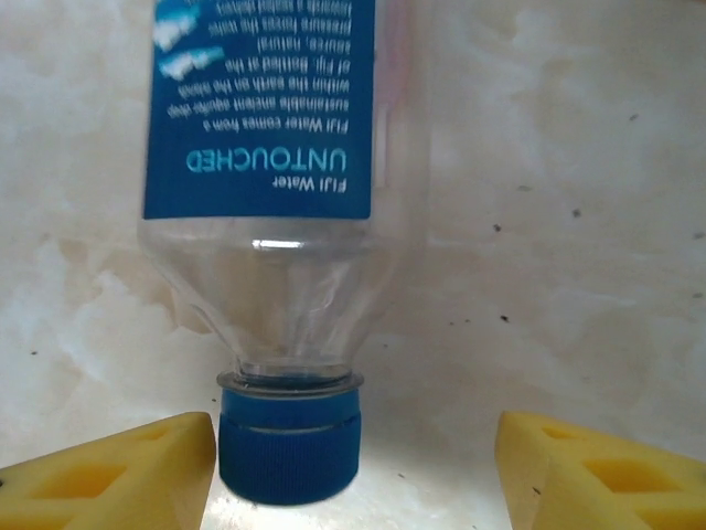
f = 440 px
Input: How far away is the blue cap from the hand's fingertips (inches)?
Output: 0.7 in
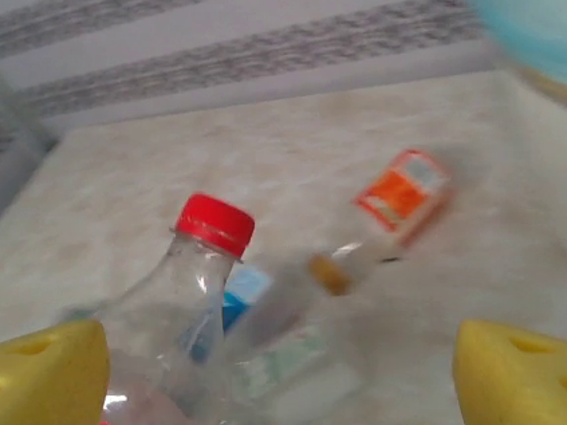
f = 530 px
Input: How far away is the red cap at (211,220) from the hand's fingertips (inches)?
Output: 4.6 in
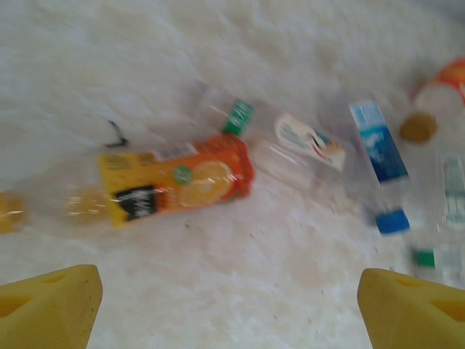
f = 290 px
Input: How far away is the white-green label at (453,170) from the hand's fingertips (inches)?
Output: 13.0 in
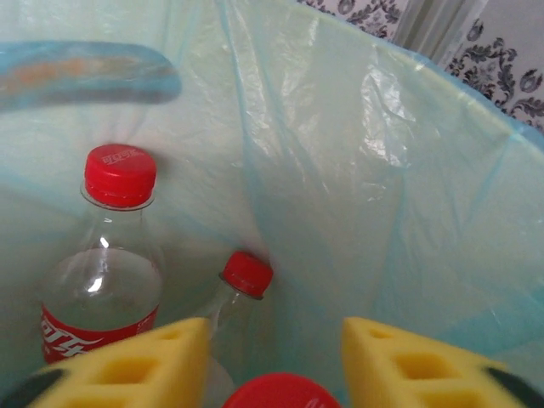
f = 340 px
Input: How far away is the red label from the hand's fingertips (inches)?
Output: 4.8 in
